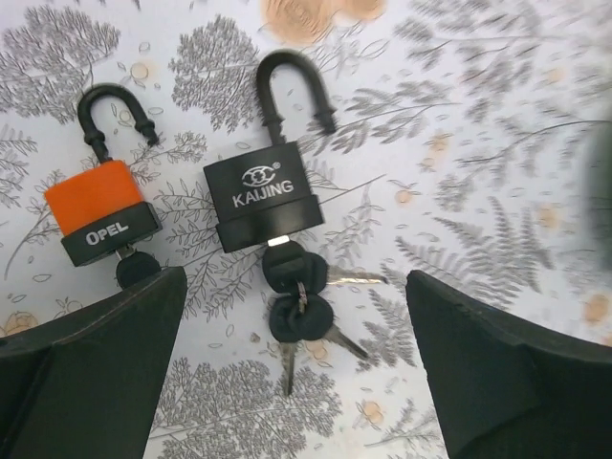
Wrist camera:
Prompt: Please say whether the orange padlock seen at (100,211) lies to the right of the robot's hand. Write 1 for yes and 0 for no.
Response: 0

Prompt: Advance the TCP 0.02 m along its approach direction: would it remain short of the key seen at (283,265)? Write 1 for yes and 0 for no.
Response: 1

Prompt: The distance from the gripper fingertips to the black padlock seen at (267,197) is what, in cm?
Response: About 6.0 cm.

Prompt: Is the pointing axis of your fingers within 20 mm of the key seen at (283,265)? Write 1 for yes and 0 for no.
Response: 0

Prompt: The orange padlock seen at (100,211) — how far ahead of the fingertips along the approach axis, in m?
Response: About 0.044 m.

